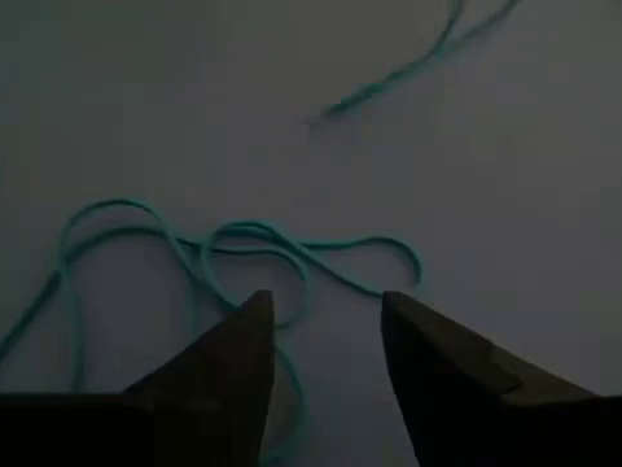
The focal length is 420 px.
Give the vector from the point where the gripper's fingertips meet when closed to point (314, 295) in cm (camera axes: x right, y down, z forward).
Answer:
(-0.5, 0.2, 3.3)

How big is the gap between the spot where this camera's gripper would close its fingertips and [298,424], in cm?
3.6

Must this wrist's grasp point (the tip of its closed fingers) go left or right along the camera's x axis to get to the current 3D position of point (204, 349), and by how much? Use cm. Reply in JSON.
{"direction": "left", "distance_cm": 2.4}

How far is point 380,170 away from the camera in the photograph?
185 mm

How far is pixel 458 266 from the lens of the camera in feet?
0.532

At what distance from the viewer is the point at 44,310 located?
12.0 cm

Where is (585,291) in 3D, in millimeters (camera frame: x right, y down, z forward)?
(107, 23, 168)

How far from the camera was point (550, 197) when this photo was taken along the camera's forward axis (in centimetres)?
19.7

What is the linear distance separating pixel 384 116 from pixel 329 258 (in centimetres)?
9.2

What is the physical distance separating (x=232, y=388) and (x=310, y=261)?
92 millimetres

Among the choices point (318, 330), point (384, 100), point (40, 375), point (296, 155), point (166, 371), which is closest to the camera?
point (166, 371)

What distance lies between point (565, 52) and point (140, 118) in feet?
0.919

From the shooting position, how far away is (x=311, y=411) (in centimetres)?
12.0

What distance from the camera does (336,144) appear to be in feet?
0.621

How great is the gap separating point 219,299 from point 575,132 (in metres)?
0.214

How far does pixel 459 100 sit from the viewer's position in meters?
0.230

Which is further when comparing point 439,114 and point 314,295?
point 439,114

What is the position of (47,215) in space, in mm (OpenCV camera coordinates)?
(-90, -6, 139)

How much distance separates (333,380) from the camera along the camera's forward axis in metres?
0.127

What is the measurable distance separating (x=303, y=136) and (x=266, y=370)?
0.407ft

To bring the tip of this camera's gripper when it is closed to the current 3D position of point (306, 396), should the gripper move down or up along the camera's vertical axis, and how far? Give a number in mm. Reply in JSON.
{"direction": "down", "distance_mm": 28}

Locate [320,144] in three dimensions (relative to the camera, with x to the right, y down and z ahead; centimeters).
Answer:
(0.4, -3.9, 18.7)

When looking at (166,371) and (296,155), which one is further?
(296,155)

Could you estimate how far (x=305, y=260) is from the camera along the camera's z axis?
0.491 feet

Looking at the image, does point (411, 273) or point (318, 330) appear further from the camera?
point (411, 273)

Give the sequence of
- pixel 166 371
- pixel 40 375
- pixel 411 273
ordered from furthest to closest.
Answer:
1. pixel 411 273
2. pixel 40 375
3. pixel 166 371

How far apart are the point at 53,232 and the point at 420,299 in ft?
0.416
